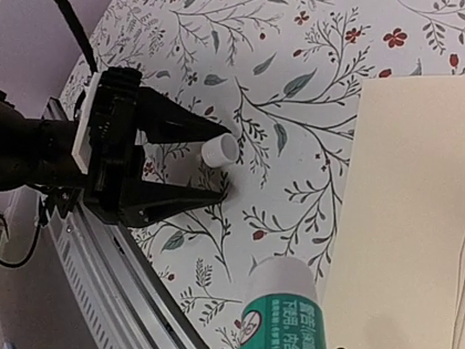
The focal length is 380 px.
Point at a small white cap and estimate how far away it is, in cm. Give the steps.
Position in the image: (221, 151)
Edges: (203, 157), (236, 146)
Size in pixels = sqrt((236 - 203)^2 + (157 - 146)^2) = 35 px
Real size: about 3.0 cm
Distance = focal length * real size / size in pixels = 380 * 3.0 / 35 = 32.6 cm
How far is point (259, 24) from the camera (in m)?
0.34
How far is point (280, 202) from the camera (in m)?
0.27
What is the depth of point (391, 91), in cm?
24.2
